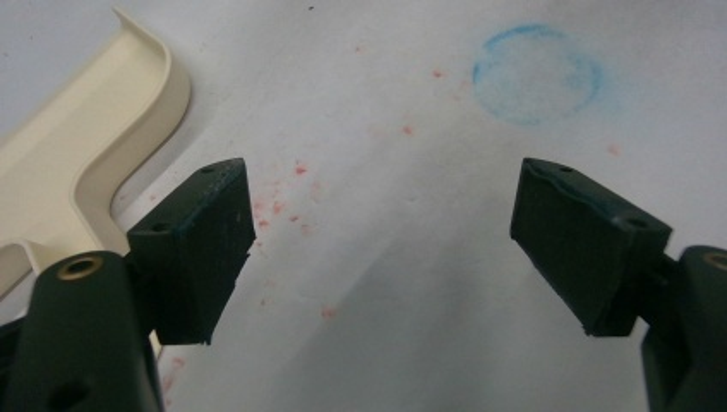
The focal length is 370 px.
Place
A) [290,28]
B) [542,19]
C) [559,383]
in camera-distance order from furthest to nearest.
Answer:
1. [290,28]
2. [542,19]
3. [559,383]

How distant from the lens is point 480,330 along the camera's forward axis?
111 millimetres

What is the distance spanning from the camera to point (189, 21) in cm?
21.5

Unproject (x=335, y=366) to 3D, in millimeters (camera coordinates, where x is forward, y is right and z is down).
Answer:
(117, -9, 50)

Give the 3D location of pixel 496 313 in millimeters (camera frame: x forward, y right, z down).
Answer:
(112, 40, 32)

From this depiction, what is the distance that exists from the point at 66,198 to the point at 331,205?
0.451 ft

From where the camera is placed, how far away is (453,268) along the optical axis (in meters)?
0.121

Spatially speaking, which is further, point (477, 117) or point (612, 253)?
point (477, 117)

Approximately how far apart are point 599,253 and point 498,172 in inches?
2.33

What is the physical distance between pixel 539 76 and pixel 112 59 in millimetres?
228

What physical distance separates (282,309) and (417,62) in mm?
114

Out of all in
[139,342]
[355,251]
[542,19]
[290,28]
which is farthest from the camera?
[290,28]

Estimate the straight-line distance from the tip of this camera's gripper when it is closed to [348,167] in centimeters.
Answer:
4.1

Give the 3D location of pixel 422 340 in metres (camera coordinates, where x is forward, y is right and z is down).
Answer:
(0.114, 0.018, 0.041)

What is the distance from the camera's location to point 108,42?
0.228 m

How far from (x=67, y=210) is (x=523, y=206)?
0.651ft

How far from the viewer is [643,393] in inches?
3.77

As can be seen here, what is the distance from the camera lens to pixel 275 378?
12.0 cm

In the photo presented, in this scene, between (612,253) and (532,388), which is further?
(532,388)

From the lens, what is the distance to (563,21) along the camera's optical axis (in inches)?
5.87

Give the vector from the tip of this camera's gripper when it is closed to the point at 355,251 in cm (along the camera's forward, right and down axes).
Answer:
(2.3, -0.8, 2.0)

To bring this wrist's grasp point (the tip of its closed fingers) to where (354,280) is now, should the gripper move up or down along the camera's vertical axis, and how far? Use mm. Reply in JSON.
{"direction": "down", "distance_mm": 30}

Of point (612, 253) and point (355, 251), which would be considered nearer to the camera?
point (612, 253)

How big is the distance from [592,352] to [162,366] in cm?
13.8

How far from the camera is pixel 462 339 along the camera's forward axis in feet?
0.366

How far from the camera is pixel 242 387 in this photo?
12.1cm

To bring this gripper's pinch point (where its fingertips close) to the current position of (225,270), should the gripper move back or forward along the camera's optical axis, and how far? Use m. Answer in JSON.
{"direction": "back", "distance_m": 0.018}
